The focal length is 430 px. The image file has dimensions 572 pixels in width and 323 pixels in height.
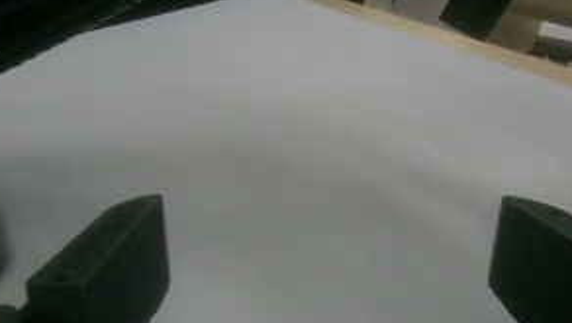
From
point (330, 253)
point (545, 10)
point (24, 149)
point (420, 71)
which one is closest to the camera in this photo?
point (330, 253)

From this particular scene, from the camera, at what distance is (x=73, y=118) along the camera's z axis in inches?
14.19

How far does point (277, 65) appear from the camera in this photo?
435mm

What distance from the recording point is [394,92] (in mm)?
385

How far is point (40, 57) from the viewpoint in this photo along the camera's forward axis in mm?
463

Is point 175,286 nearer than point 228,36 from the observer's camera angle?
Yes

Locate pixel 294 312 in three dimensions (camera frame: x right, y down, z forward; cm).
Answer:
(0.4, 7.4, 20.5)

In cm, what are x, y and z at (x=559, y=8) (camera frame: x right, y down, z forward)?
(76.4, -42.6, 120.4)

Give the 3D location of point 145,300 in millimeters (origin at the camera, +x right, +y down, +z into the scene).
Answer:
(-28, 28, 84)

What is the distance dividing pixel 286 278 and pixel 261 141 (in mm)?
131

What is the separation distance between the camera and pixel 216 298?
8.36 inches

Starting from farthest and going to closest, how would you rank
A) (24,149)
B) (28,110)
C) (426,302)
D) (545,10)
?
(545,10), (28,110), (24,149), (426,302)

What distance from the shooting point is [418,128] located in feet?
1.10

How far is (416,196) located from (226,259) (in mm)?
126

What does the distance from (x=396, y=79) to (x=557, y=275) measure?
34.6cm

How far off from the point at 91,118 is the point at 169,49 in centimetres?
14.7

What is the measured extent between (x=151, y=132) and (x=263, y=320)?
19.7cm

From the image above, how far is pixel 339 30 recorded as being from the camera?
511mm

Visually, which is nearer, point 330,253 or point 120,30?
point 330,253

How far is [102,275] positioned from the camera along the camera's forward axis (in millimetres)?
67

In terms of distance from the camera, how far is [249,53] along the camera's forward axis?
0.46 metres

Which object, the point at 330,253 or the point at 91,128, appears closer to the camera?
the point at 330,253

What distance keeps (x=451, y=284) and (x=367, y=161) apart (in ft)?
0.37
